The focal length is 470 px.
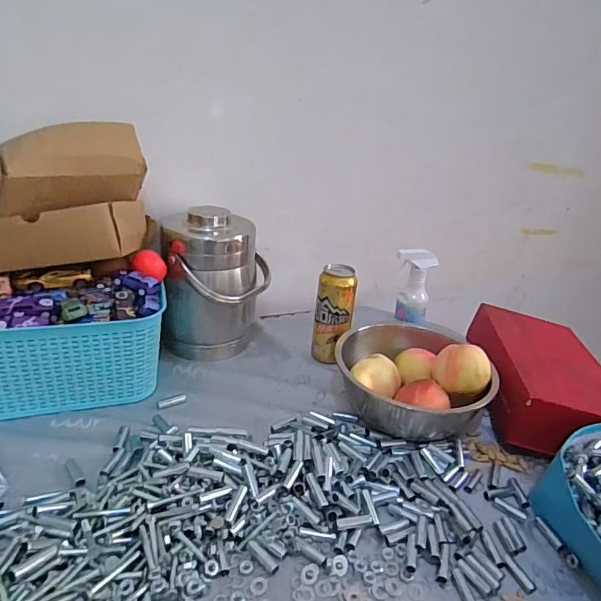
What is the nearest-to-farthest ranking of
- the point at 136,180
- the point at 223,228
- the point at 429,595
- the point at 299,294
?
the point at 429,595 → the point at 136,180 → the point at 223,228 → the point at 299,294

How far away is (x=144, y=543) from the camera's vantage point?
473mm

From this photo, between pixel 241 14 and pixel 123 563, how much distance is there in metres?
0.739

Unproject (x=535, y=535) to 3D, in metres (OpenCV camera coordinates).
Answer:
(0.274, 0.272, 0.529)

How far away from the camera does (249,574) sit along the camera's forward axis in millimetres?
469

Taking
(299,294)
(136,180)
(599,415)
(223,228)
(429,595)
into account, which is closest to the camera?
(429,595)

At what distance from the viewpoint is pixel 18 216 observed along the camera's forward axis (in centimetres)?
60.8

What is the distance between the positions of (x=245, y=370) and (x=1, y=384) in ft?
1.062

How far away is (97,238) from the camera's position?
25.11 inches

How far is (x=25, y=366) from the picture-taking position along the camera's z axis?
2.024ft

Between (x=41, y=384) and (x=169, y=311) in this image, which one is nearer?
(x=41, y=384)

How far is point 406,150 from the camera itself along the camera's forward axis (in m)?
0.984

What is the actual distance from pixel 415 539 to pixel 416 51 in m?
0.857

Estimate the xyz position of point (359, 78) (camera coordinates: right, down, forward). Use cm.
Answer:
(11.6, -42.9, 87.9)

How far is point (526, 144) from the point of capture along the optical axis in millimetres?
1072

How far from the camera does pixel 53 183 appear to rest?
0.608 metres

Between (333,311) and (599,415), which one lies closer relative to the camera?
(599,415)

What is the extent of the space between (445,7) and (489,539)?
0.919 m

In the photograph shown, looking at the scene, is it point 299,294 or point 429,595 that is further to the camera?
point 299,294

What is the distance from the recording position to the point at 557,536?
1.698 feet

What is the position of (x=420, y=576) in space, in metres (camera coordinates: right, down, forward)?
(0.123, 0.279, 0.474)

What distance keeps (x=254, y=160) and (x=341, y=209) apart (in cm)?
22.6

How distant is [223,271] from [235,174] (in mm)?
187
